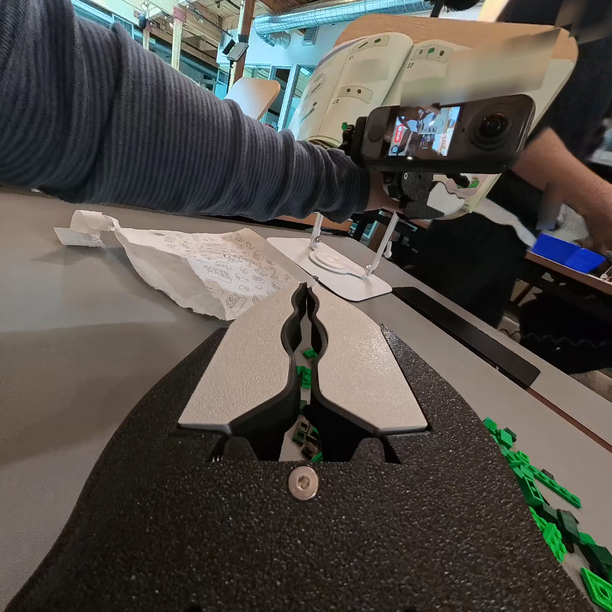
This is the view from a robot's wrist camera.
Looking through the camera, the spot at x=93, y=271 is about 251mm away.
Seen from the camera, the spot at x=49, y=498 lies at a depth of 115mm.
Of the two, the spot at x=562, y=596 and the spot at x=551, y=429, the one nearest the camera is the spot at x=562, y=596.
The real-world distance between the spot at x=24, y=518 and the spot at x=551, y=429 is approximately 434mm.
